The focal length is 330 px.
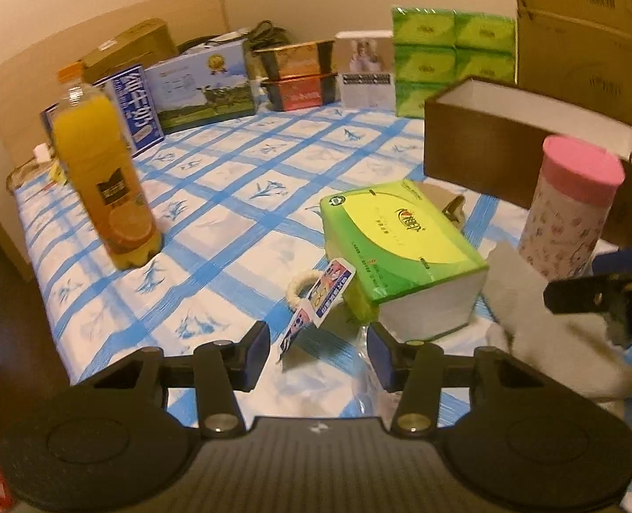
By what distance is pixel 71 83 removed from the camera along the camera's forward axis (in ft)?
0.864

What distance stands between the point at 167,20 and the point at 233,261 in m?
1.631

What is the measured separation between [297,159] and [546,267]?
0.427 meters

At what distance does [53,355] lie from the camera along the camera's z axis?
993mm

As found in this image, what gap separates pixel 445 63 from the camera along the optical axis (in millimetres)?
565

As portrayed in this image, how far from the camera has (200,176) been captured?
0.564 m

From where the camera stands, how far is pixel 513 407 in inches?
2.30

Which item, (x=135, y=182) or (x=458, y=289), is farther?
(x=135, y=182)

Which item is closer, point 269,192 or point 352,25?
point 269,192

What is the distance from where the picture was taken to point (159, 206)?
20.06 inches

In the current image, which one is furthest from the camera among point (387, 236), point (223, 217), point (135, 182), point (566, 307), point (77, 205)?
point (77, 205)

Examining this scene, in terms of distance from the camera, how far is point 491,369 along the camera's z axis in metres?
0.078

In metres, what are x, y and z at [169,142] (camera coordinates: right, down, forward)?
(-0.375, -0.288, 0.744)

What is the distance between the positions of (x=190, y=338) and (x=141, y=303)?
0.093m

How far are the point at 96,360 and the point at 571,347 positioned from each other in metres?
0.458

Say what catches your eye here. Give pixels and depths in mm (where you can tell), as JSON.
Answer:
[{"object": "blue checked bedsheet", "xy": [239, 181], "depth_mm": 523}, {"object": "green tissue pack", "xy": [400, 247], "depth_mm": 241}, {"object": "printed card label", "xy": [316, 295]}]

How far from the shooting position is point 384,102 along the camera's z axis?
0.697 meters

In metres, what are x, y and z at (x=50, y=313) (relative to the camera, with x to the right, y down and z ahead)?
(-0.391, 0.087, 0.364)
